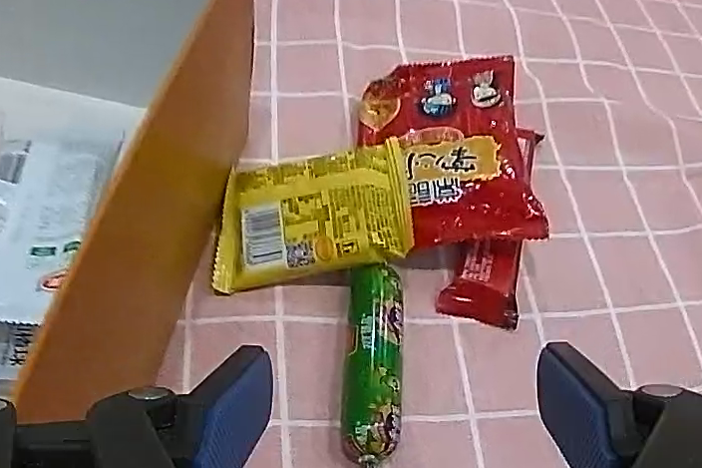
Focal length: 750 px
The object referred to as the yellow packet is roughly 8.4 cm long.
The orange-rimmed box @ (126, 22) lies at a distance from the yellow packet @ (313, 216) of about 13.1 cm.
